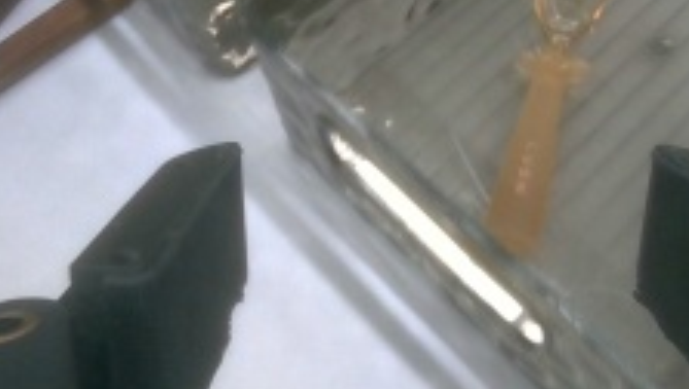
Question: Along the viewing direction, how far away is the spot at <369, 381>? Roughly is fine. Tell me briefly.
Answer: 21 cm from the camera.

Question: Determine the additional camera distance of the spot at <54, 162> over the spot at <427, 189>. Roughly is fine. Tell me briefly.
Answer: Close to 10 cm.

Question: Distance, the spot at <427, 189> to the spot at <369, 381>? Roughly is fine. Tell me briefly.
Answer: Looks like 8 cm.

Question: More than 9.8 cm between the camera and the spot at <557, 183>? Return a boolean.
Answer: True

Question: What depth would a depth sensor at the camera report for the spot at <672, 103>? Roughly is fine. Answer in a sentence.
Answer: I'd say 24 cm.

